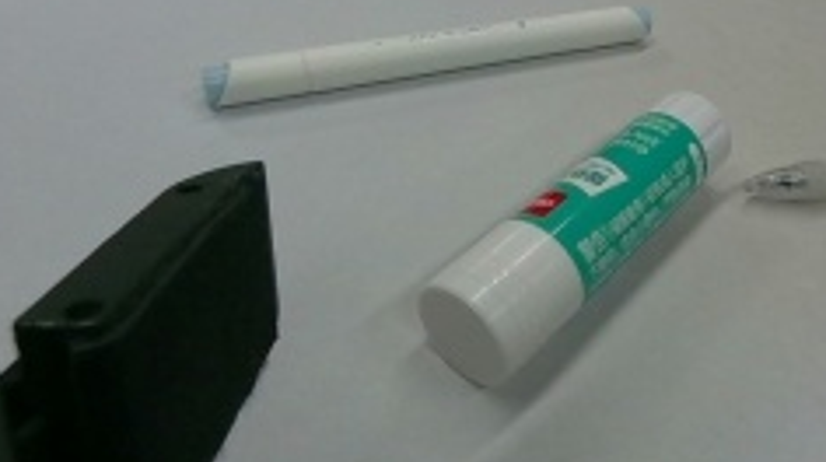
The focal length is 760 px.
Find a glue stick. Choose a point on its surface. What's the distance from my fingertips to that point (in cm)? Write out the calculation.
Where the fingertips would meet: pixel (571, 198), depth ≈ 11.4 cm
Glue stick: pixel (516, 285), depth ≈ 15.7 cm
Forward = object depth - fingertip depth = 15.7 - 11.4 = 4.3 cm
Right of the fingertips ≈ -0.8 cm
Down from the fingertips ≈ 2.1 cm
Total distance = √(forward² + right² + down²) = √(4.3² + (-0.8)² + 2.1²) = 4.9 cm
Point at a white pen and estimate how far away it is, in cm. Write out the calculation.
Pixel: (355, 64)
Edge pixels: (204, 87), (650, 17)
Apparent span = √((650 - 204)² + (87 - 17)²) = 451 px
Actual span ≈ 14.5 cm
Depth = focal length · actual span / apparent span = 760 · 14.5 / 451 = 24.4 cm
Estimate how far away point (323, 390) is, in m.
0.16
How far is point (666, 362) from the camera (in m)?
0.17
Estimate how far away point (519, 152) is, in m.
0.22
